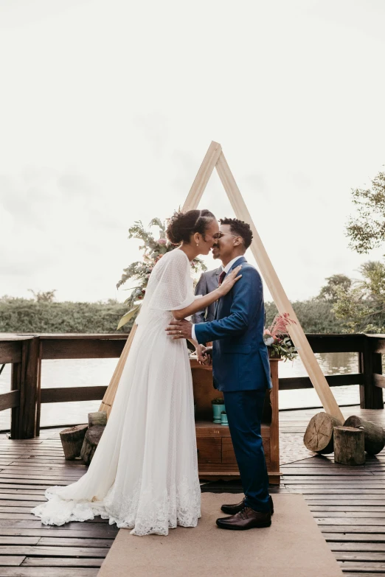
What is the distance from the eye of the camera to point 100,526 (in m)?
2.79

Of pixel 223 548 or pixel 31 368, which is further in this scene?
pixel 31 368

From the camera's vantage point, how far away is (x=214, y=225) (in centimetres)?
293

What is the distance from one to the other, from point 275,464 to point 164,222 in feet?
7.86

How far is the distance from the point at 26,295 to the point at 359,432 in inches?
330

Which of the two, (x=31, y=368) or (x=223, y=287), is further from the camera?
(x=31, y=368)

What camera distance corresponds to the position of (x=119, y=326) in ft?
15.6

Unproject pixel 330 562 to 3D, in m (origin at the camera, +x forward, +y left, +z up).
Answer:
(2.31, -0.68, -1.35)

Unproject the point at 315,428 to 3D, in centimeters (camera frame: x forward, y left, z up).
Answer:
(466, -122, -139)

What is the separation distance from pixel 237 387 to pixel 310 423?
239cm

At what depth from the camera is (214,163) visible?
493 cm

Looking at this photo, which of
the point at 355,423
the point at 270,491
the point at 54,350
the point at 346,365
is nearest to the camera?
the point at 270,491

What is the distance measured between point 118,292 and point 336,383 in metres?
3.87

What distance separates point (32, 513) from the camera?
300 cm

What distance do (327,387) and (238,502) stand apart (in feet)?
6.76

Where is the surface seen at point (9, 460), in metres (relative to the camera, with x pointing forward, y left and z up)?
(4.31, 1.68, -1.59)

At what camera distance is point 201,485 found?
371cm

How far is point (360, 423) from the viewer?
4512mm

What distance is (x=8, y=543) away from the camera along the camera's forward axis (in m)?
2.55

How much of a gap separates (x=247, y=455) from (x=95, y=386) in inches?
139

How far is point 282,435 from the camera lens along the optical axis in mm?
5344

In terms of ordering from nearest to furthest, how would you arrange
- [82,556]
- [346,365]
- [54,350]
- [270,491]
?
[82,556]
[270,491]
[54,350]
[346,365]

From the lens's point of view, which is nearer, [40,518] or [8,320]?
[40,518]
